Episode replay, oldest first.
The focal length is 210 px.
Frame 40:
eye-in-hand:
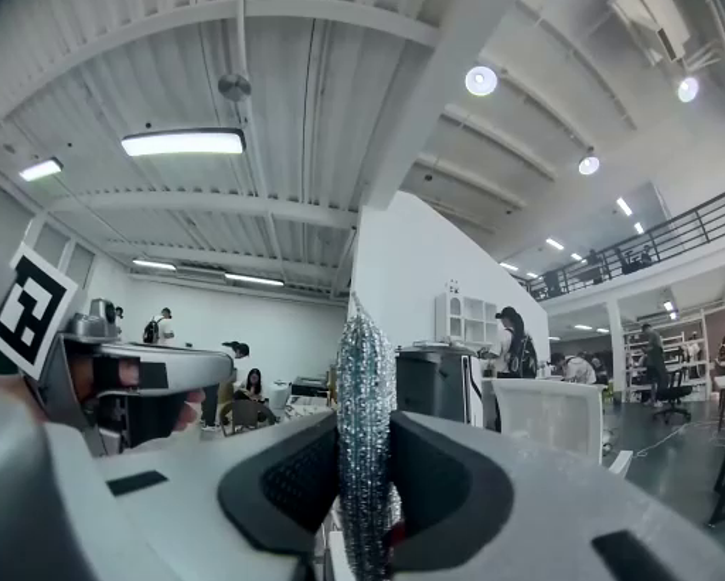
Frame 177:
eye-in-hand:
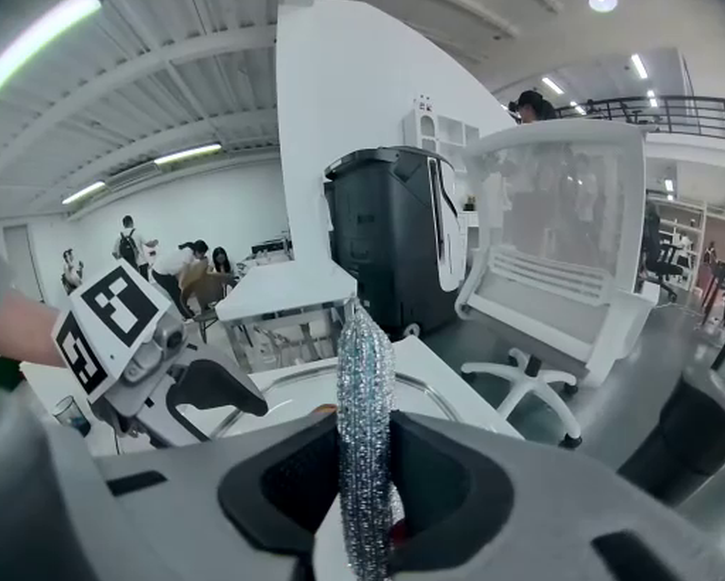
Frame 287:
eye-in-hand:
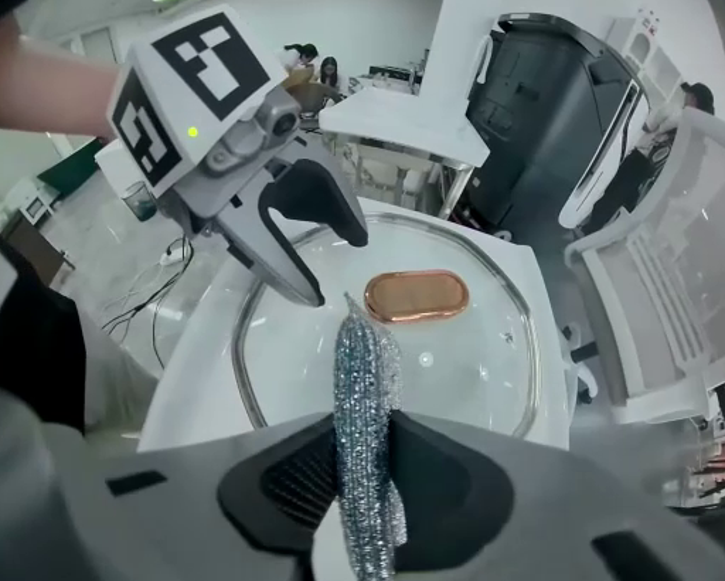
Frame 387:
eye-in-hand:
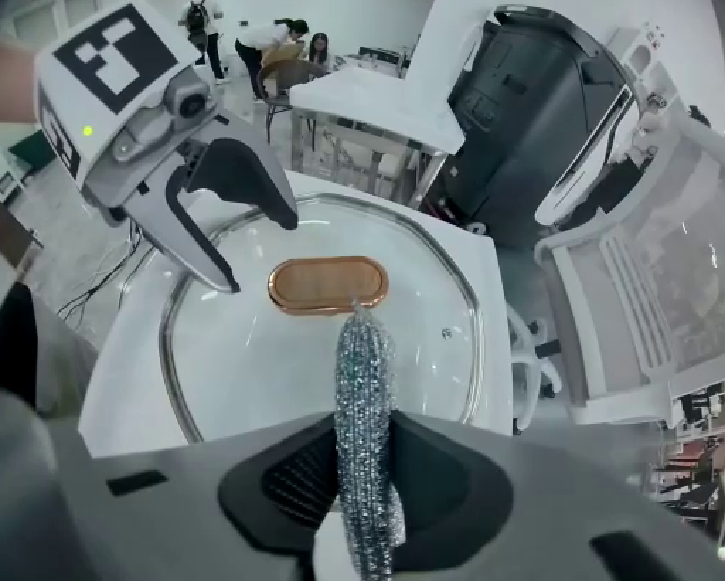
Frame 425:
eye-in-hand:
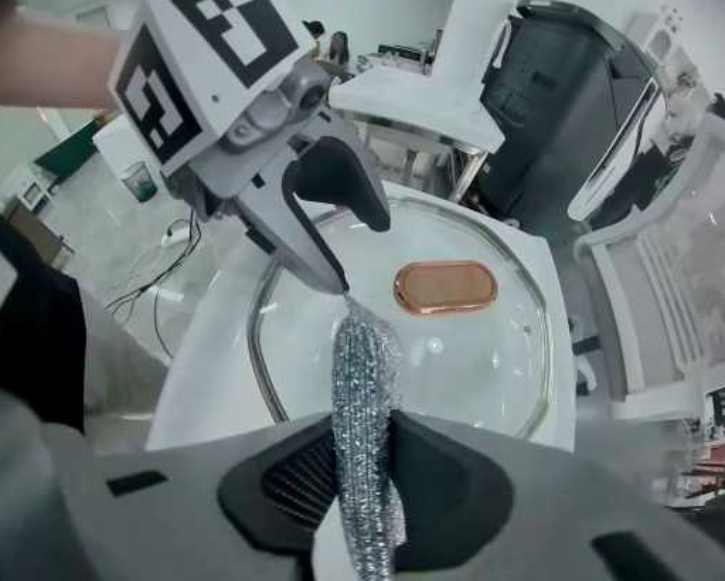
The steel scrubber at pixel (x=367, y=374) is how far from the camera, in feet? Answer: 0.3ft
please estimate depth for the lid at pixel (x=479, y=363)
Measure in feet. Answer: 0.6ft
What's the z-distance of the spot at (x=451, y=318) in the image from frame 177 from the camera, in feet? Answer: 4.4ft
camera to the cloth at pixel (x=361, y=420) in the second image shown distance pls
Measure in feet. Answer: 0.3ft
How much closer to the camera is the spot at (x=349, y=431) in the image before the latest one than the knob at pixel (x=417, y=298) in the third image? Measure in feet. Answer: 0.2ft
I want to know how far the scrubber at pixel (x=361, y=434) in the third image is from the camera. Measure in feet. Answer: 0.3ft
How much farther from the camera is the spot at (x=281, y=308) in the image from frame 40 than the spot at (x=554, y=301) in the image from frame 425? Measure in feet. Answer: 14.3ft
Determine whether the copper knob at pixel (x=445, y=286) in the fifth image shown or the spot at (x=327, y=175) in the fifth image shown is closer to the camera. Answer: the copper knob at pixel (x=445, y=286) in the fifth image shown
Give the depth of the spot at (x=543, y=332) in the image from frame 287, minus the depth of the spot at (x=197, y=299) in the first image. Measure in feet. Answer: -12.9ft
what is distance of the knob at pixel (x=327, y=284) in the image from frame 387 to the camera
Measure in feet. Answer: 0.4ft
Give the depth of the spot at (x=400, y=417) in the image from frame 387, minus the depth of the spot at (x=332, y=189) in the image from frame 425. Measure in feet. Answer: -0.3ft
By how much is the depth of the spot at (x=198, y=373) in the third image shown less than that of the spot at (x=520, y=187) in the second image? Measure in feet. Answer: 0.9ft
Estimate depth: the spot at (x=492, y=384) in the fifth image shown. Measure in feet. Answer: 0.6ft
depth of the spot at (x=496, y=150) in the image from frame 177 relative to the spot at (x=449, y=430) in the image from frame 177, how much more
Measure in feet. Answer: 1.1ft
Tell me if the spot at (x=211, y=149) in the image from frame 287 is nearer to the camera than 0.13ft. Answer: nope
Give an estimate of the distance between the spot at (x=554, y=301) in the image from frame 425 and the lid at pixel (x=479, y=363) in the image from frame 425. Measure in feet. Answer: 0.5ft
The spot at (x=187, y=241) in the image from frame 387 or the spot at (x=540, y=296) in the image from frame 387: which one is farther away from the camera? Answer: the spot at (x=540, y=296) in the image from frame 387
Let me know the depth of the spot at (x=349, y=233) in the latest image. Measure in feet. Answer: 0.8ft
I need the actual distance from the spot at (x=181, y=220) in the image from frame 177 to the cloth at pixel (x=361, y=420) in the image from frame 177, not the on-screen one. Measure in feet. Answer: 16.3ft
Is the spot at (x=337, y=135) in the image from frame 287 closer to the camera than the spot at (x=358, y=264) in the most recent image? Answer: nope
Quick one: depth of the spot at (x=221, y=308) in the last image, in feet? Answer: 0.6ft
